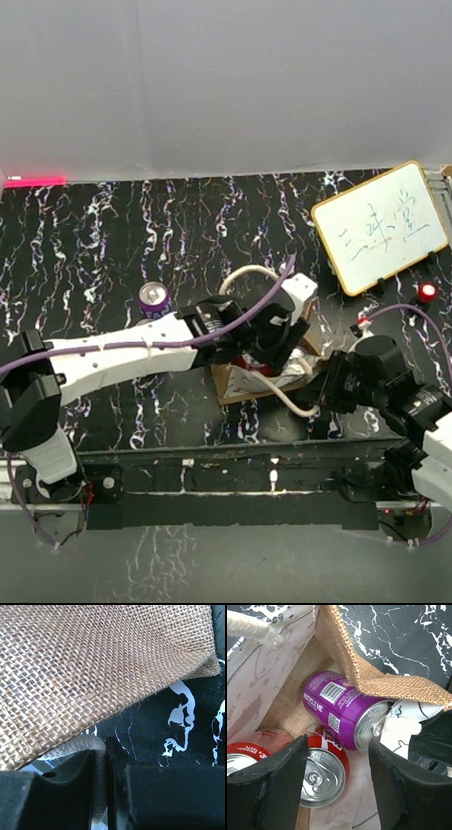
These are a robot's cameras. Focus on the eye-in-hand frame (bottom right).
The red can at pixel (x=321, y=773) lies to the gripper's left.
